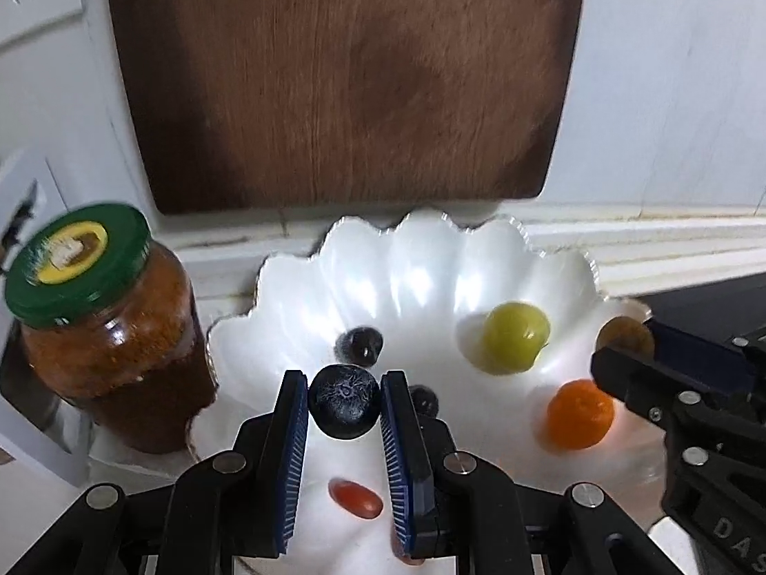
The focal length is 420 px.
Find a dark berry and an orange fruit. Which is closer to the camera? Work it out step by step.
Dark berry: pixel (359, 345), depth ≈ 27.6 cm
Orange fruit: pixel (580, 414), depth ≈ 21.5 cm
Depths: 21.5 < 27.6
Closer to the camera: orange fruit
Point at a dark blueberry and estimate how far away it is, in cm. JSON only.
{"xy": [345, 411], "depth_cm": 11.2}
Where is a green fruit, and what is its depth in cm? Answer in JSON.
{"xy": [514, 338], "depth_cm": 25.5}
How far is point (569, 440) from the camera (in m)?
0.22
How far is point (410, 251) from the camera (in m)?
0.31
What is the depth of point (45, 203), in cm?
23.7
